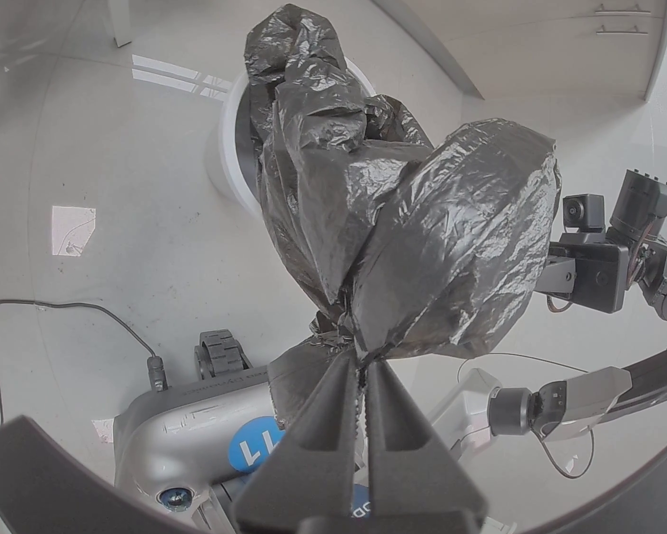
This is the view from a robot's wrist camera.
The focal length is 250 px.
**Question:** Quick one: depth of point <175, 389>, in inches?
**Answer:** Estimated at 12.0 inches.

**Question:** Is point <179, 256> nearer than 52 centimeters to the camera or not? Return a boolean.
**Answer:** true

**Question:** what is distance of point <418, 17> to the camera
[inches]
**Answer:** Depth: 19.1 inches.

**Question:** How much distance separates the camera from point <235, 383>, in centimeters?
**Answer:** That's 33.4 centimeters.

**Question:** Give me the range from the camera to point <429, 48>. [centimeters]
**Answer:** I'd say 63.1 centimeters.

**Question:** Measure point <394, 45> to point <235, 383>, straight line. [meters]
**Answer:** Roughly 0.937 meters.

